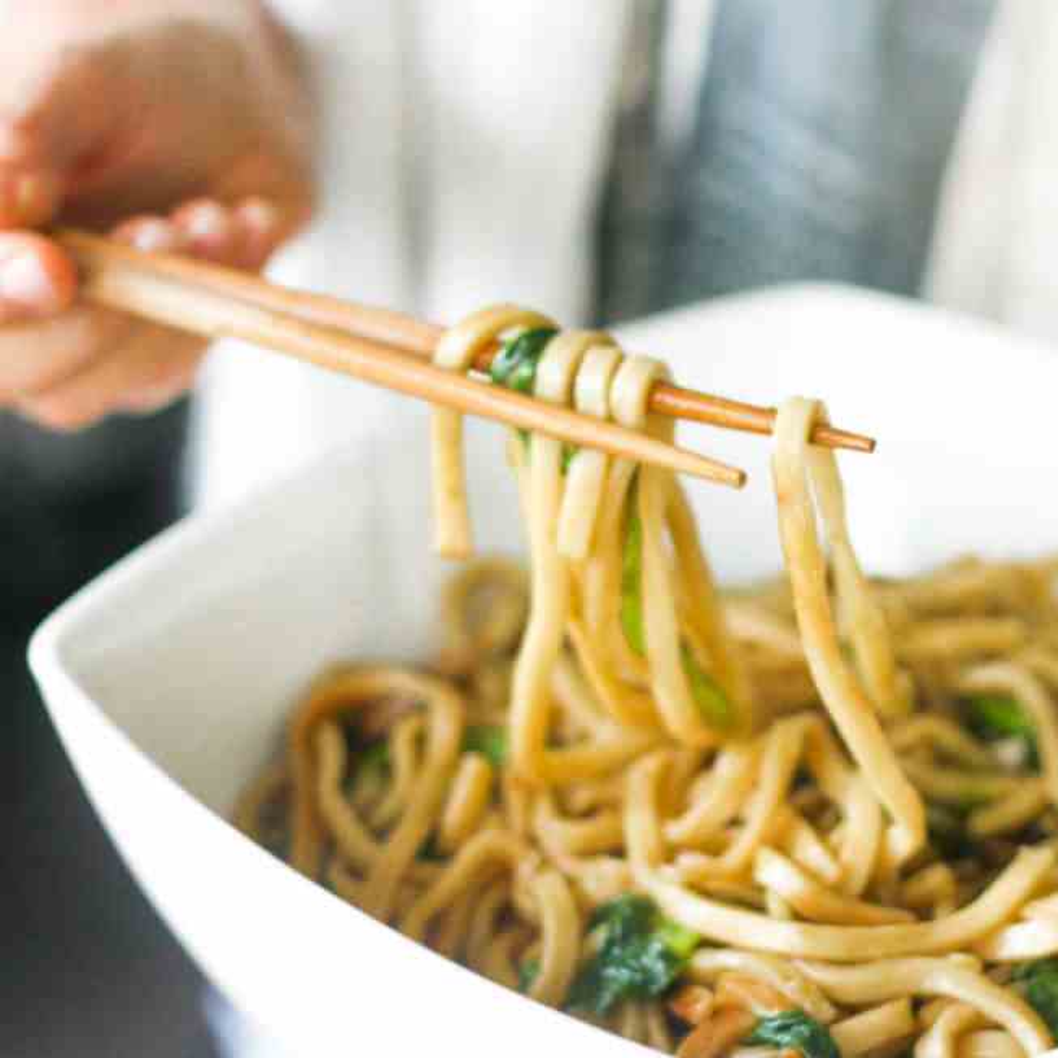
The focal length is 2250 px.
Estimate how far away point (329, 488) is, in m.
0.55
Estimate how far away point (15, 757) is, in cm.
62.7
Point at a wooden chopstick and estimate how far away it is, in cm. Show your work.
Position in the image: (430, 336)
Endpoints: (60, 238), (870, 446)
Size in pixels = sqrt((870 - 60)^2 + (446 - 238)^2) = 836 px
Actual size ≈ 17.0 cm
Depth = focal length * actual size / size in pixels = 2250 * 17.0 / 836 = 45.8 cm
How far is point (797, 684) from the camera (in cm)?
53.0
